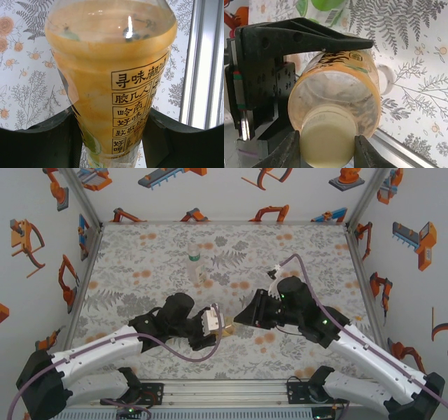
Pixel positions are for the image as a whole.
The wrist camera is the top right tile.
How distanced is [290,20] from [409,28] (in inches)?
6.65

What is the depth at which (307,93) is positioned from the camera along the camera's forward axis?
17.8cm

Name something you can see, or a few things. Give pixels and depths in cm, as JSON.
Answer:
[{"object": "bottle", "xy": [333, 87], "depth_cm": 17.5}, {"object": "pale cap", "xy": [327, 140], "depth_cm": 14.2}]

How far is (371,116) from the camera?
17.8 cm

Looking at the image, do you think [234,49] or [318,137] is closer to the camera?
[318,137]

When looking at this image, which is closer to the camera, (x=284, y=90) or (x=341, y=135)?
(x=341, y=135)

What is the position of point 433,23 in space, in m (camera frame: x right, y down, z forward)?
(0.115, -0.071, 0.327)

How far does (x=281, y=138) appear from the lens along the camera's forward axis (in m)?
0.219

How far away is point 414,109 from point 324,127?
243mm

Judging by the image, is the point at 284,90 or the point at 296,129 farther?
the point at 284,90

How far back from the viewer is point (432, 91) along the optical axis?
1.102ft

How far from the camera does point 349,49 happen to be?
23.7 centimetres

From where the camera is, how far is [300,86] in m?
0.178

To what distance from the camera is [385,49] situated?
38.5cm

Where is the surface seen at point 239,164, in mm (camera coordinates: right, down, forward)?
(-59, 50, 162)

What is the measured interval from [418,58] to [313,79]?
20.9 cm

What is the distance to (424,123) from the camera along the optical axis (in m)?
0.348

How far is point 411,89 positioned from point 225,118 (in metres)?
0.264
